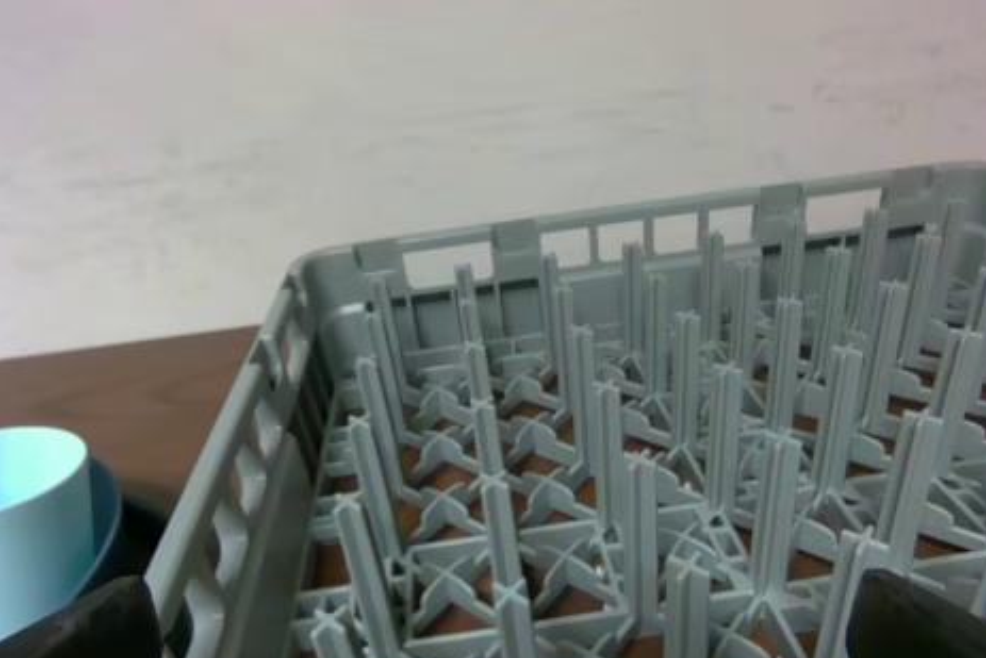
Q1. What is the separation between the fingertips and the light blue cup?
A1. About 248 mm straight-line.

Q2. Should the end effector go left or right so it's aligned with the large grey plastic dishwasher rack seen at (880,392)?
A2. Right, no doubt.

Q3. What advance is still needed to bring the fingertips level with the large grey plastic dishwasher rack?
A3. 277 mm along the approach axis.

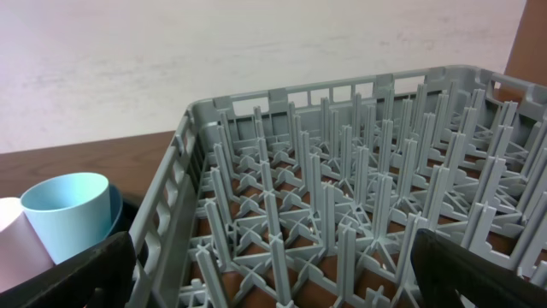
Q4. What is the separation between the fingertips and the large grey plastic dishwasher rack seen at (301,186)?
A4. About 286 mm straight-line.

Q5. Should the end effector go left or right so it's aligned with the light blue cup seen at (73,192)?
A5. Left, no doubt.

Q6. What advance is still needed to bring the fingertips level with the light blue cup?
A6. 189 mm along the approach axis.

